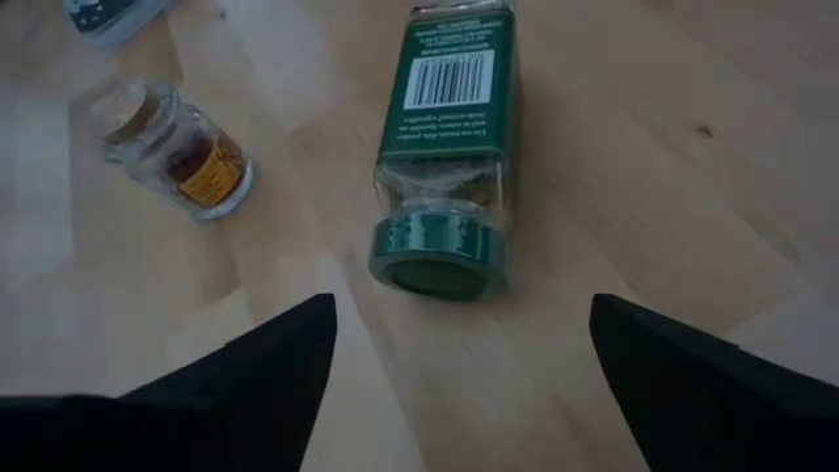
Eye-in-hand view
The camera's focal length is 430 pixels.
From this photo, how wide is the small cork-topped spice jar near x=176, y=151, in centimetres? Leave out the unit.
3.9

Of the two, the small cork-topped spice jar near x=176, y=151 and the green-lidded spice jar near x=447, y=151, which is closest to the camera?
green-lidded spice jar

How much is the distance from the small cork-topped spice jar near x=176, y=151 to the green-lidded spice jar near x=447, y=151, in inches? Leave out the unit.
4.7

